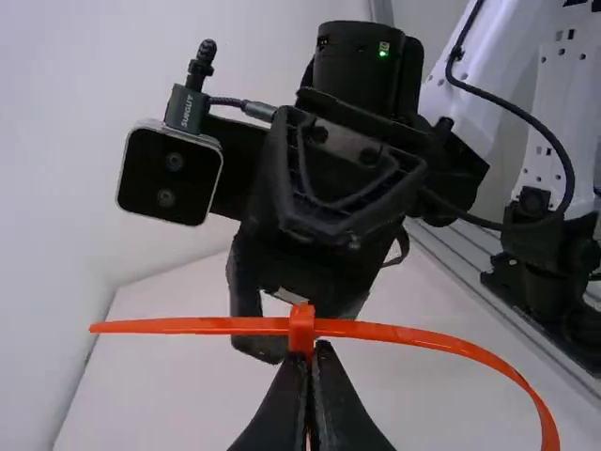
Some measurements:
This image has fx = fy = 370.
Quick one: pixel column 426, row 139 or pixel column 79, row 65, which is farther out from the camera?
Pixel column 79, row 65
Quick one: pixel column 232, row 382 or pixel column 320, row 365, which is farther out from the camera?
Pixel column 232, row 382
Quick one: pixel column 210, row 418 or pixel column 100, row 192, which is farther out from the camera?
Pixel column 100, row 192
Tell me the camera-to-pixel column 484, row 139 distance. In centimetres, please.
27.5 centimeters
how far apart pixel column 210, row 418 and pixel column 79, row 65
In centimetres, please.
70.2 centimeters
